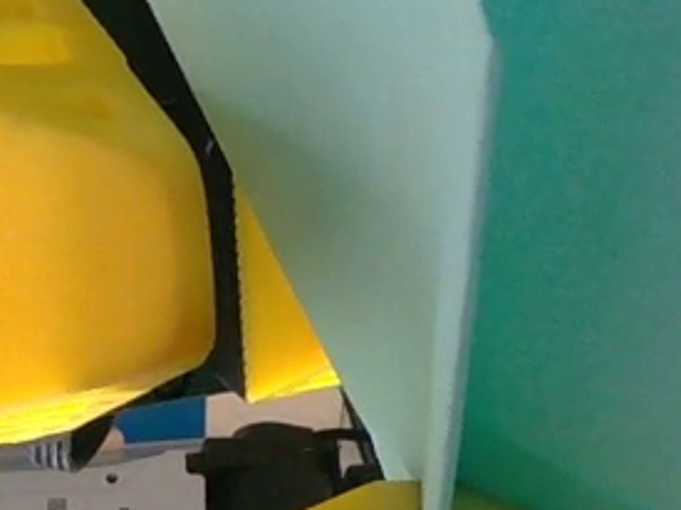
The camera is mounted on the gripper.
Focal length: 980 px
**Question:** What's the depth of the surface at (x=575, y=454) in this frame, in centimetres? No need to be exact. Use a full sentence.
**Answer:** The distance between the lens and the surface at (x=575, y=454) is 9 centimetres.

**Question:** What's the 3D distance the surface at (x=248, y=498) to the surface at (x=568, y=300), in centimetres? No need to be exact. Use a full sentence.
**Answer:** The segment joining the surface at (x=248, y=498) and the surface at (x=568, y=300) has a length of 41 centimetres.

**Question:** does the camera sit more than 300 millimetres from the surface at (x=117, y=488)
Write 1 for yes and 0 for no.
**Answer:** 1

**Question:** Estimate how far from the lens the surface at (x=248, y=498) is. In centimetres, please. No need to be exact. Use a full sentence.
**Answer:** The distance between the lens and the surface at (x=248, y=498) is 48 centimetres.

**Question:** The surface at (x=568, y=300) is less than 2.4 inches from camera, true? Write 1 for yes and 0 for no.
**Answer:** 0

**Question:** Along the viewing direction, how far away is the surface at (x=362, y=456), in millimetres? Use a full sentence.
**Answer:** The z-distance from the camera to the surface at (x=362, y=456) is 511 millimetres.

